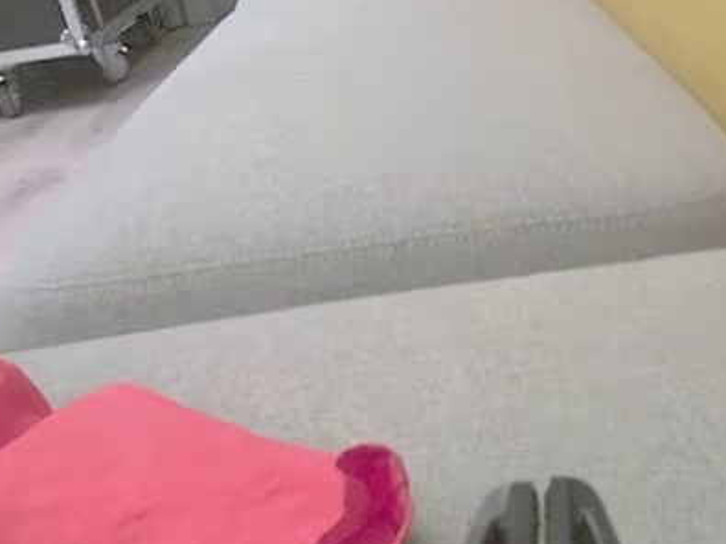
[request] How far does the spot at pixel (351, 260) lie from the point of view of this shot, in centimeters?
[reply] 61.9cm.
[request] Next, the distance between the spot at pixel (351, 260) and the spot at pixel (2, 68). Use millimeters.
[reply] 2325mm.
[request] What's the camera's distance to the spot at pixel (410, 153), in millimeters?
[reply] 679mm.
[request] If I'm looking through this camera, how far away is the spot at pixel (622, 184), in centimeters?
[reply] 62.2cm.
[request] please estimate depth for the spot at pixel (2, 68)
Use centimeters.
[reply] 269.5cm.
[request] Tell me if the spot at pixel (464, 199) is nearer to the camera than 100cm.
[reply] Yes.
